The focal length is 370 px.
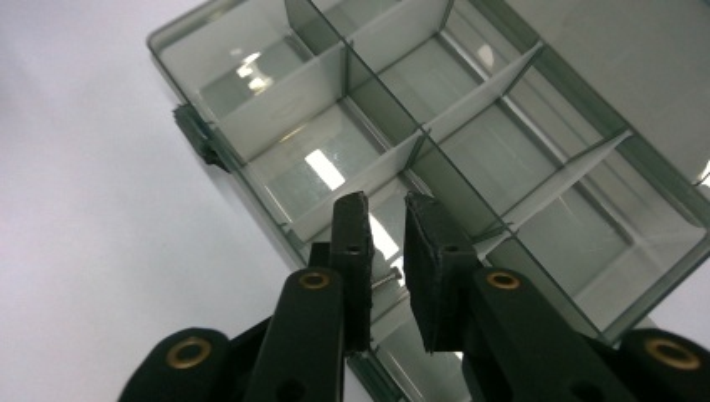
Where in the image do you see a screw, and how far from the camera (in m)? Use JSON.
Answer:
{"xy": [385, 280], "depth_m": 0.159}

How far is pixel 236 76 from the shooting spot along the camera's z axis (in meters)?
0.184

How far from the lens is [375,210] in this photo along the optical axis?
168mm

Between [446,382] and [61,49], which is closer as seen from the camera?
[446,382]

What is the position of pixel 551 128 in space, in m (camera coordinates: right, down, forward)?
(0.097, -0.036, 0.179)

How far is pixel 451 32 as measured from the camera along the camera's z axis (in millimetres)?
191

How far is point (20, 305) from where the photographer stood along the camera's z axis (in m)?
0.157

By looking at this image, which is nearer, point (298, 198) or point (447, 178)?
point (447, 178)

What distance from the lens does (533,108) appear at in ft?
0.595

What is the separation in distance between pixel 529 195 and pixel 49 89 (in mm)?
243

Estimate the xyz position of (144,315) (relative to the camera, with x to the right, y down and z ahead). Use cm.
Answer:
(-9.1, 5.0, 15.7)

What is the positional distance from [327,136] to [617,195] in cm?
14.1

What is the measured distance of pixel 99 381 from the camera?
150 millimetres

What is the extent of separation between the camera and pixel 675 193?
137 millimetres

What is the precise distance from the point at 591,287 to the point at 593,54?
0.394ft

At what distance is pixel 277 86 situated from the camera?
0.139 metres

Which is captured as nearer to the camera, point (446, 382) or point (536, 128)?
point (446, 382)

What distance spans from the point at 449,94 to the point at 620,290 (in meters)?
0.119

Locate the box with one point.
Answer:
(586,151)
